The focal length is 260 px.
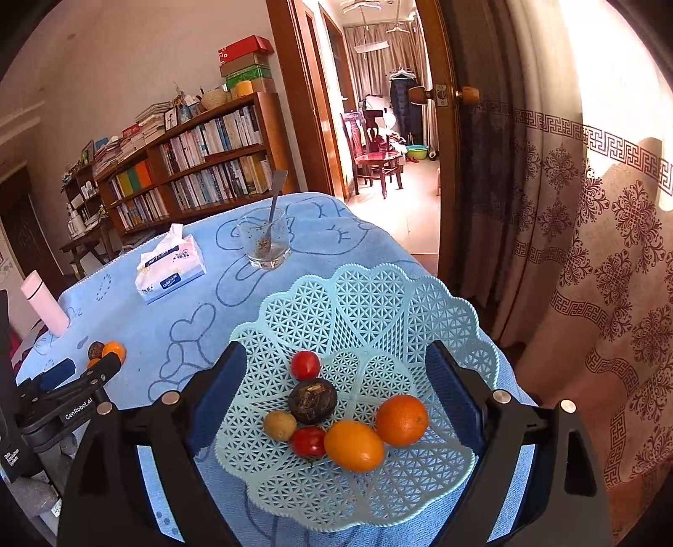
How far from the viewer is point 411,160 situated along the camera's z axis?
12.235 feet

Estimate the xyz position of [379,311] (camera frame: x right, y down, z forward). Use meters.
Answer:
(0.043, 0.033, 0.236)

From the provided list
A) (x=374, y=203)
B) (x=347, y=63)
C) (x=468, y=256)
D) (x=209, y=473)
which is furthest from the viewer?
(x=347, y=63)

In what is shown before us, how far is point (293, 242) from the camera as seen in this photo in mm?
416

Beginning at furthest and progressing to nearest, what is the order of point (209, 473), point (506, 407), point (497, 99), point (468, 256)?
point (468, 256) → point (497, 99) → point (209, 473) → point (506, 407)

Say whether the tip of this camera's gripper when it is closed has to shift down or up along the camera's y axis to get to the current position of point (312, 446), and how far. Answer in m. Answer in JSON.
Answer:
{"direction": "down", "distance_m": 0.085}

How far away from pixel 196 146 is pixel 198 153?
0.047 meters

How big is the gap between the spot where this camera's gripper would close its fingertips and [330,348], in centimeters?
11.7

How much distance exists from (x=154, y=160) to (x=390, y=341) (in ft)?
5.507

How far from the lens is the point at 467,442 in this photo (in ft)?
0.201

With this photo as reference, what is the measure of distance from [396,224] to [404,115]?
2.903 meters

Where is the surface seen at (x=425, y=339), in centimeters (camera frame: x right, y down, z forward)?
(7.8, 5.4, 20.5)

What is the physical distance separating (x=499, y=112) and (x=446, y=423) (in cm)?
93.1

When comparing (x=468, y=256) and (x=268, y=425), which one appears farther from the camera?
(x=468, y=256)

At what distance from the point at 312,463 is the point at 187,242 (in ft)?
1.292

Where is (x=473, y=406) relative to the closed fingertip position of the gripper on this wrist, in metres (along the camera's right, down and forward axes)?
(0.043, 0.005, -0.064)

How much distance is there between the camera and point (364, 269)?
236mm

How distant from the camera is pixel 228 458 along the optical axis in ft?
0.439

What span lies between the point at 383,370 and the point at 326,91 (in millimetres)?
2328

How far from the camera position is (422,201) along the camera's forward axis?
7.842 ft

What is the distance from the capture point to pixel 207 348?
0.270 meters

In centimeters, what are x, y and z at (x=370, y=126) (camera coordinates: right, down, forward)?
(42.7, -171.7, 261.6)

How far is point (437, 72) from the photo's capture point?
417 millimetres

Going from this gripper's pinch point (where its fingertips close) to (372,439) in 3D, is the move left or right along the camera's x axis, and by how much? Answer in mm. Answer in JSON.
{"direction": "right", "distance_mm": 25}

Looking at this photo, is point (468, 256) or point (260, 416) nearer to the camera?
point (260, 416)

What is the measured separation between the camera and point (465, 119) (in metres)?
0.703
